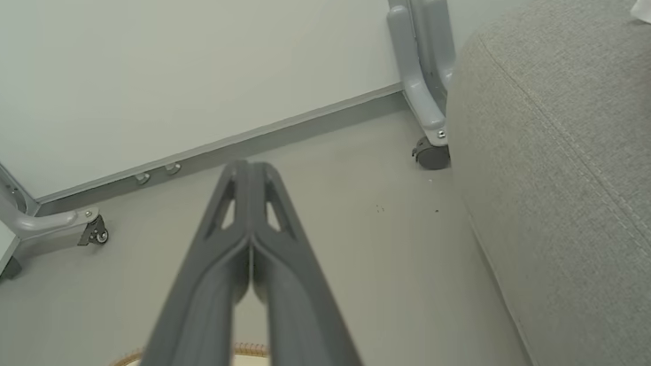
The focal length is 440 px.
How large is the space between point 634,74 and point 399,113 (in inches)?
24.67

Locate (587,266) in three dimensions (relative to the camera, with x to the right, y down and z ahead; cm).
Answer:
(15.9, 5.0, 30.8)

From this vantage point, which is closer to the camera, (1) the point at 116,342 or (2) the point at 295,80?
(1) the point at 116,342

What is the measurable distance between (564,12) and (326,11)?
0.458 metres

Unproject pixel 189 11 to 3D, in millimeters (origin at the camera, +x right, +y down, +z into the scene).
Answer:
(-250, -318, 753)

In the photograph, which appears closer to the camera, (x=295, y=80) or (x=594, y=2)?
(x=594, y=2)

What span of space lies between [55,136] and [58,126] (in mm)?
34

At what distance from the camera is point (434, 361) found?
1.947 ft

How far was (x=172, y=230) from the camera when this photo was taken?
89.3 centimetres

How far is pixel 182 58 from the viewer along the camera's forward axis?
2.665 ft

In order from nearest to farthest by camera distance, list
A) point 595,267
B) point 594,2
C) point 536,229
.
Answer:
1. point 595,267
2. point 536,229
3. point 594,2

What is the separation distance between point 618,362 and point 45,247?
107.0cm

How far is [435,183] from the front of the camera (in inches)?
31.49

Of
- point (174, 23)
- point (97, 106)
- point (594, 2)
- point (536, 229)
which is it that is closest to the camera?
point (536, 229)

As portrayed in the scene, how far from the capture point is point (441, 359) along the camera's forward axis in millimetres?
593

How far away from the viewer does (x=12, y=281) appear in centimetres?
92.0

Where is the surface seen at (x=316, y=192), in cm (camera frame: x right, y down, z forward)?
(-1.9, 1.9, 86.0)

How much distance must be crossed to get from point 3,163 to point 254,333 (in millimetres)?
753

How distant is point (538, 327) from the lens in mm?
401

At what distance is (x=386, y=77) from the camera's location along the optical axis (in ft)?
2.968

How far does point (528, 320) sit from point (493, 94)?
198 mm

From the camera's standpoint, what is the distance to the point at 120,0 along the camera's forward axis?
0.718 m

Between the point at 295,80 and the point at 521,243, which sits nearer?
the point at 521,243
